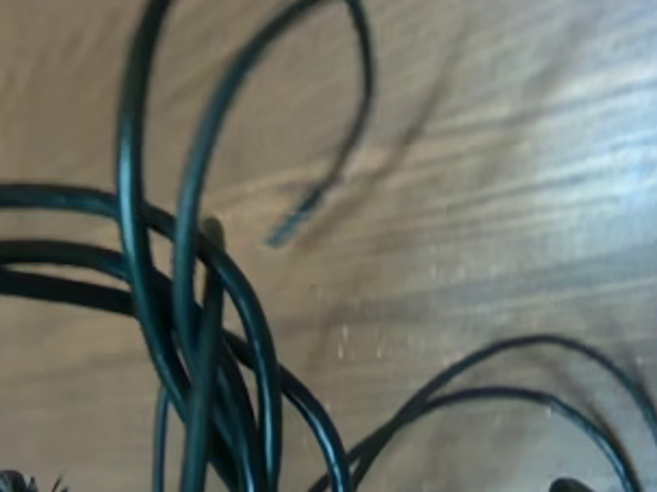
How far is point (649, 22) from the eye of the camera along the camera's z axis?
279 millimetres

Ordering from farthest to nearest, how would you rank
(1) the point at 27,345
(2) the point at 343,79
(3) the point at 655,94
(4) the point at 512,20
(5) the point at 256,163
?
(1) the point at 27,345 → (5) the point at 256,163 → (2) the point at 343,79 → (4) the point at 512,20 → (3) the point at 655,94

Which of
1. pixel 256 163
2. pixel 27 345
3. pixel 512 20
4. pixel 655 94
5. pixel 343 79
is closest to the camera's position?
pixel 655 94

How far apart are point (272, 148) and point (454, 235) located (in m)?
0.10

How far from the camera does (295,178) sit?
35.2cm

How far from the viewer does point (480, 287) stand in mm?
313

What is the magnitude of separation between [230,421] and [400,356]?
0.20 m

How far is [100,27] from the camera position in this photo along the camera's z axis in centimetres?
40.6

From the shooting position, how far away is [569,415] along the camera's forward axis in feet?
0.97

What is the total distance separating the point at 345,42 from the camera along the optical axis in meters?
0.34

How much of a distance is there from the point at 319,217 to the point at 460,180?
7.2 centimetres

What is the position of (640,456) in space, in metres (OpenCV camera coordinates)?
(0.125, 0.085, 0.286)

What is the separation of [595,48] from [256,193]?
17.1cm

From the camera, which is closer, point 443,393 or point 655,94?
point 655,94

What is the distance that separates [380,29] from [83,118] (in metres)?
0.19

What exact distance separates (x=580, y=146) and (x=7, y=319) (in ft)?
1.19

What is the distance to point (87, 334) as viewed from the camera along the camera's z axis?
1.376 feet

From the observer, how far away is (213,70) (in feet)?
1.22

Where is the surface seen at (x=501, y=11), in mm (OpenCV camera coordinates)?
(74, -100, 304)

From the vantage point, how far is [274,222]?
14.10 inches

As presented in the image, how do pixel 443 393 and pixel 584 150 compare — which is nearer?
pixel 584 150

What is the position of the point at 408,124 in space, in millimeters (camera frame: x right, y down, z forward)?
(36, -55, 324)

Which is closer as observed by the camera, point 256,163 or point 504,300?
point 504,300
